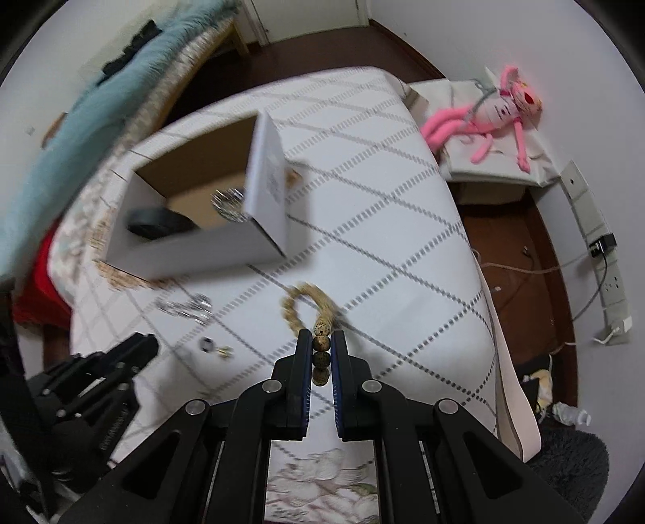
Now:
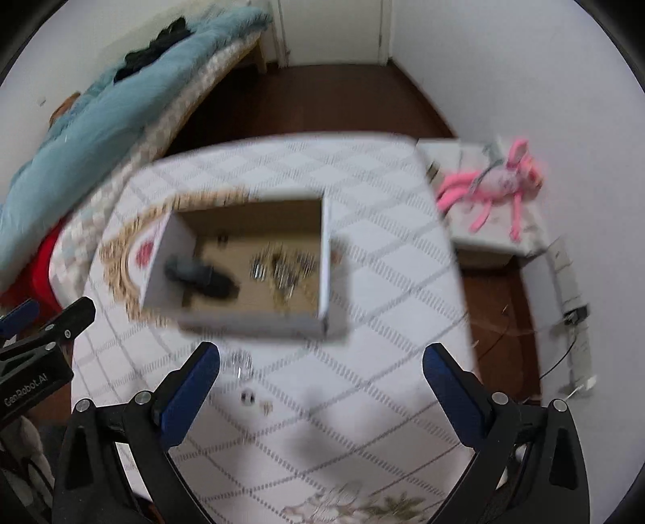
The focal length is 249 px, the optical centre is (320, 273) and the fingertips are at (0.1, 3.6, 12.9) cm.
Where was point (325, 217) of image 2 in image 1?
[261, 126]
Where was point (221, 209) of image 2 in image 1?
[170, 154]
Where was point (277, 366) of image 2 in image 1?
[237, 302]
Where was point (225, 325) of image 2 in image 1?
[180, 266]
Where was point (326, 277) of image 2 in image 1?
[255, 178]
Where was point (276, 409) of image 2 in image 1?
[237, 355]
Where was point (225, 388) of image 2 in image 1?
[186, 338]
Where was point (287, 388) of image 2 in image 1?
[248, 327]
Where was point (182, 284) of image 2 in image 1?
[148, 237]
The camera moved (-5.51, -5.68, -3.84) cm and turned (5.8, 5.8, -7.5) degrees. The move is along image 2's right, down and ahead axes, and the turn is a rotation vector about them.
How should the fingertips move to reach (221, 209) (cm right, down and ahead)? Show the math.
Same point in image 1: (170, 154)
Lens distortion: too large to triangulate
Estimated depth ≈ 24.7 cm
Right of the camera ≈ -10.6 cm
Down from the camera ≈ -6.9 cm
Offset = (right, down, depth) - fingertips = (-10.6, -6.9, 24.7) - (0.1, 3.6, 12.9) = (-10.7, -10.5, 11.8) cm
Between the fingers? no
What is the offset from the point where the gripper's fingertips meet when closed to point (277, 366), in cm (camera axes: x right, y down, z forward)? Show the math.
Same point in image 1: (237, 302)
Lens distortion: small
Corrected for the turn = (237, 302) rotated by (-5.8, -5.8, 7.5) degrees = (201, 316)
Disparity in x = 201 - 277 = -76 px
Pixels from centre = 201 - 320 = -119 px
Depth = (focal length × move right - pixels from centre × move ahead) / disparity = (249 × (-5.51) - (-119) × (-3.84)) / (-76) = (-1371.99 - 456.96) / (-76) = -1828.95 / (-76) = 24.1 cm
Right of the camera ≈ -4.4 cm
Down from the camera ≈ 9.5 cm
Offset = (right, down, depth) - fingertips = (-4.4, 9.5, 24.1) - (0.1, 3.6, 12.9) = (-4.5, 5.9, 11.2) cm
Between the fingers? no
